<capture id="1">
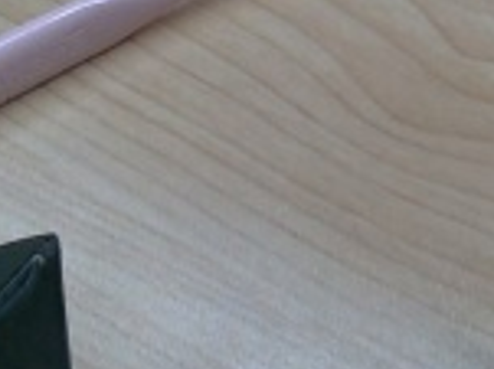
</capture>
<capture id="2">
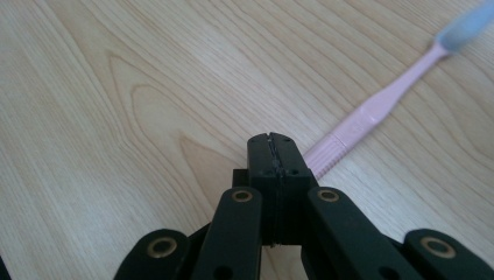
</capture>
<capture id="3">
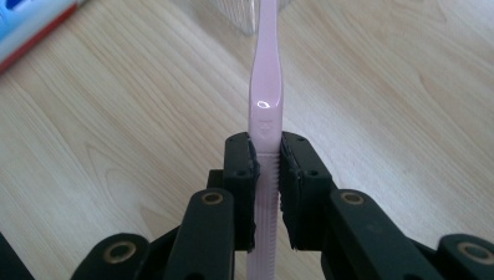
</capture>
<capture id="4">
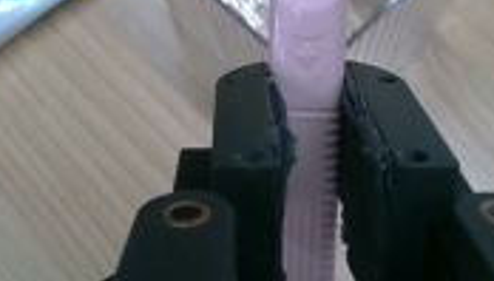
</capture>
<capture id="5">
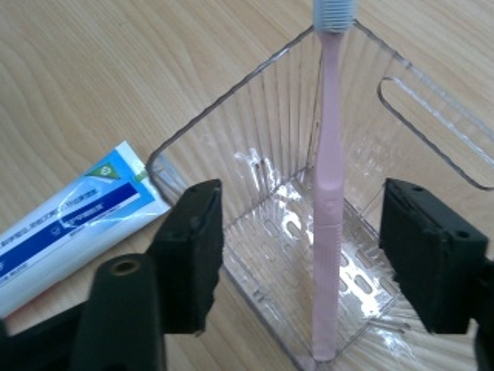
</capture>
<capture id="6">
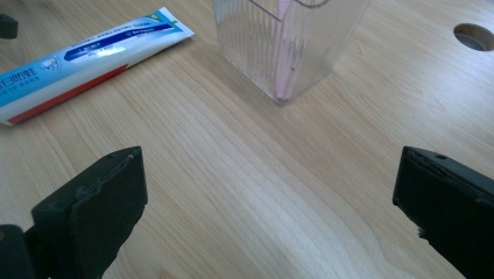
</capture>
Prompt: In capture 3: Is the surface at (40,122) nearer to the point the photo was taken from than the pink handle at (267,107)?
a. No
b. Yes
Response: a

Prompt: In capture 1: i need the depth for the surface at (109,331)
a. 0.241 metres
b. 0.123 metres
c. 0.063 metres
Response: b

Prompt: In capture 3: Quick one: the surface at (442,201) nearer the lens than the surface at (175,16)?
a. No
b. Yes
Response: b

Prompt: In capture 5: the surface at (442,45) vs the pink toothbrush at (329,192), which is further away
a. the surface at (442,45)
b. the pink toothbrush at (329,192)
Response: a

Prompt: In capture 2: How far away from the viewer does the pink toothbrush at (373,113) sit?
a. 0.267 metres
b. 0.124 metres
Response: b

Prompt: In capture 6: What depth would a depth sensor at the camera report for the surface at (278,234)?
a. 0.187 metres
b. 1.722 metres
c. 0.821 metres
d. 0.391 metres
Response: a

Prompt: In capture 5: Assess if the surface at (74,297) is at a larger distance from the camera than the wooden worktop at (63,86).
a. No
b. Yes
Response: a

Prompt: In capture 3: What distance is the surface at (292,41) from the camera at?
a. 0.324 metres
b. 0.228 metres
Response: b

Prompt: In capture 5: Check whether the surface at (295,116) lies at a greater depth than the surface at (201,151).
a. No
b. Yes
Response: b

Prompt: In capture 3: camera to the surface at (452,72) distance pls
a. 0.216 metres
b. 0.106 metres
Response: a

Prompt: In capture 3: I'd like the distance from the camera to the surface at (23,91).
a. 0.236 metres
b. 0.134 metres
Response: a

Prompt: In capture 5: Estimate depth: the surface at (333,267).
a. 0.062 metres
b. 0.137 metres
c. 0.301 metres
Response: b

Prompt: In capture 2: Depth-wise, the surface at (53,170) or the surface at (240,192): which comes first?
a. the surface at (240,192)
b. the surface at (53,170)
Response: a

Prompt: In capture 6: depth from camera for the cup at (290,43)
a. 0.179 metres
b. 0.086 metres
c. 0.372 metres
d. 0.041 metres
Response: a

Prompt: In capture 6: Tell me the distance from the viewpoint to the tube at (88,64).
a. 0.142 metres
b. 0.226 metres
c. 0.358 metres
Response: b

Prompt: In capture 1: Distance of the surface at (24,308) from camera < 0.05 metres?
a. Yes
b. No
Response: b

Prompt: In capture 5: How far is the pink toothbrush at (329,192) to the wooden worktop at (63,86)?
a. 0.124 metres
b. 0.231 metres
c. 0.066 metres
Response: b

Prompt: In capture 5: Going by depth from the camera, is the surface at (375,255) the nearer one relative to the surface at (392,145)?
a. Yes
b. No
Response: b

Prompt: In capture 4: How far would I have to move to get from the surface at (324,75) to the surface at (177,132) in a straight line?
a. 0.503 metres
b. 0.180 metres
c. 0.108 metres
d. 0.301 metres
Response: b

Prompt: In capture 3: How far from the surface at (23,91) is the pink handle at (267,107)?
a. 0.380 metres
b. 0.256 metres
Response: b

